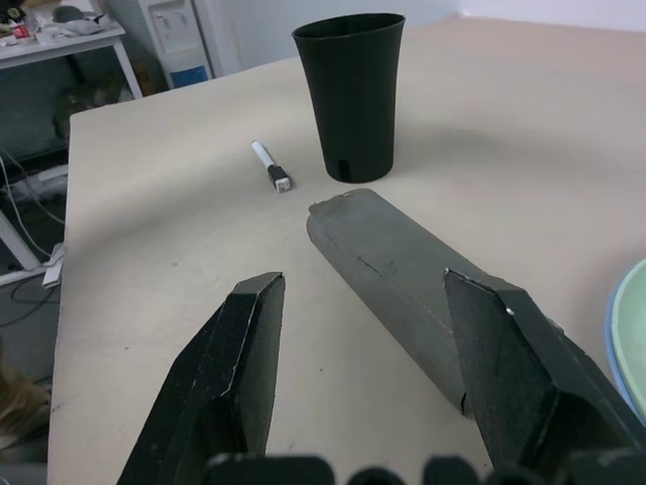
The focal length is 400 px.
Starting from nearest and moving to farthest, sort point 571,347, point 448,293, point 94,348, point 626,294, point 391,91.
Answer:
point 571,347
point 448,293
point 626,294
point 94,348
point 391,91

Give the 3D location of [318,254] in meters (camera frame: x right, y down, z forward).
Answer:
(0.002, 0.008, 0.267)

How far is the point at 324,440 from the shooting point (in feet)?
0.55

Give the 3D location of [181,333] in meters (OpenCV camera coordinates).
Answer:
(-0.077, 0.053, 0.228)

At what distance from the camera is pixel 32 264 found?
1.27 m

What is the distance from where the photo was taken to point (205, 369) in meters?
0.07

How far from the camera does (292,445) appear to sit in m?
0.17

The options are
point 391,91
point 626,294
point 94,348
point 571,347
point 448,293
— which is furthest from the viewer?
point 391,91

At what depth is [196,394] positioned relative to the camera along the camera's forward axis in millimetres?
61

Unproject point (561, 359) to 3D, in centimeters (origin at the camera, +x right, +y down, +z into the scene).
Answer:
(4.0, 1.9, 6.3)

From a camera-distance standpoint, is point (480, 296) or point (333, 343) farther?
point (333, 343)

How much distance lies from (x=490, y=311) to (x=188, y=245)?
252mm

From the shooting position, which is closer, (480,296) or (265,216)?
(480,296)

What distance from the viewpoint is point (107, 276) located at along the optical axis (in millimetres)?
279

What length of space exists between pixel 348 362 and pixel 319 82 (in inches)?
7.39

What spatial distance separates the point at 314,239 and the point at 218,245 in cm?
8.0

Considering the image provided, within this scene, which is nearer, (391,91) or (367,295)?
(367,295)

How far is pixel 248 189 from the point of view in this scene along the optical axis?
34.5 cm

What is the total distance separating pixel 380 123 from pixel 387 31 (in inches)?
2.45

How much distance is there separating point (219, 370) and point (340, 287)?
18.0cm

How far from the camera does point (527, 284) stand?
0.712 ft

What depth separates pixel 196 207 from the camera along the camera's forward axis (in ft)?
1.10

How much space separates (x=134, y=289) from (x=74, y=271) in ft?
0.21
